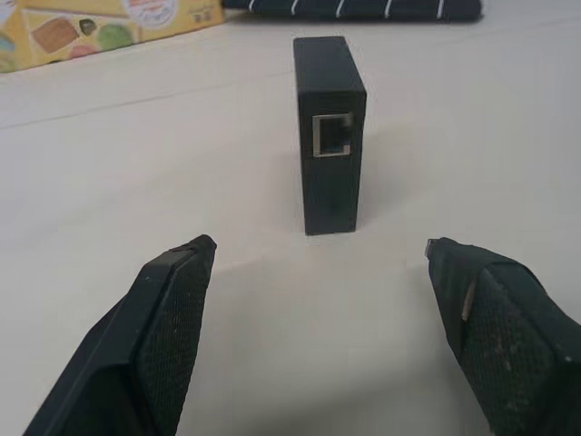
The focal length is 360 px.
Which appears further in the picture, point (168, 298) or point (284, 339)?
point (284, 339)

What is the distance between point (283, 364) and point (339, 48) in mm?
99

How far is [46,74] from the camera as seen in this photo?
295 millimetres

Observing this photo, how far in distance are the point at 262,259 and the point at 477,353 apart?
7.3 centimetres

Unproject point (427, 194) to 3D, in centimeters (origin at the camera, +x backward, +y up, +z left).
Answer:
(-14.1, 1.0, -5.4)

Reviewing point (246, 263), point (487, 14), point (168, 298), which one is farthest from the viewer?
point (487, 14)

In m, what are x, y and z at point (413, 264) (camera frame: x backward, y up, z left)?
(-0.118, -0.015, -0.041)

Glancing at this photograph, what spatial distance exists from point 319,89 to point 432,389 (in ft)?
0.270

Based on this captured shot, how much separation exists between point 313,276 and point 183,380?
0.055m

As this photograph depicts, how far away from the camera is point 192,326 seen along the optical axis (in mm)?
83

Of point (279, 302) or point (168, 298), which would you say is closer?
point (168, 298)

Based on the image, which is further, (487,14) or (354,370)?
(487,14)

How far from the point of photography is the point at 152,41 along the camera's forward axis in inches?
12.69

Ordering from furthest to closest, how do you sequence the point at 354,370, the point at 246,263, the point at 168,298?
1. the point at 246,263
2. the point at 354,370
3. the point at 168,298

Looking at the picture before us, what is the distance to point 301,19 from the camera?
31.6 cm

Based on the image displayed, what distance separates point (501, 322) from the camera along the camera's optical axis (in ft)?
0.214

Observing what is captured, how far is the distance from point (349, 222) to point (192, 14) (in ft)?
0.936

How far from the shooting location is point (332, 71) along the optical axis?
0.105 m

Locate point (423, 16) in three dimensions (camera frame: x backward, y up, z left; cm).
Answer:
(-27.2, 15.6, -10.2)

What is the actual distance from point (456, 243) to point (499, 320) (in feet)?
0.107

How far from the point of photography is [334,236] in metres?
0.132

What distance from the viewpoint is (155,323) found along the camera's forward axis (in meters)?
0.063

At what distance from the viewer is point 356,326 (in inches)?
4.10
